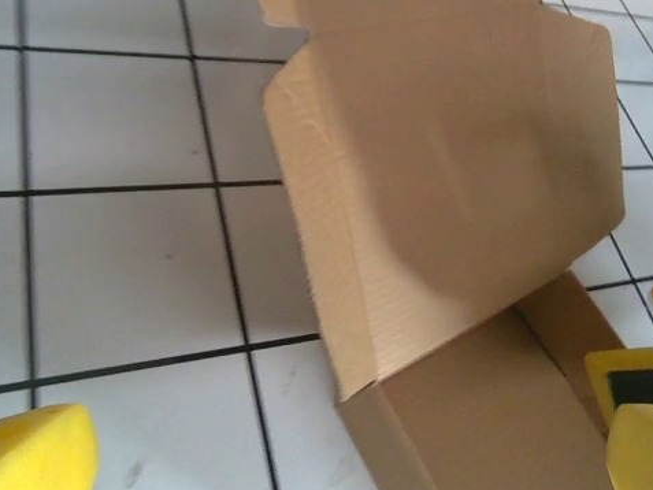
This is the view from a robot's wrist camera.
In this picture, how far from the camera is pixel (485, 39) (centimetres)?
25 cm.

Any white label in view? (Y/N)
N.

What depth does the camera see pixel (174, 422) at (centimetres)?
26 cm.

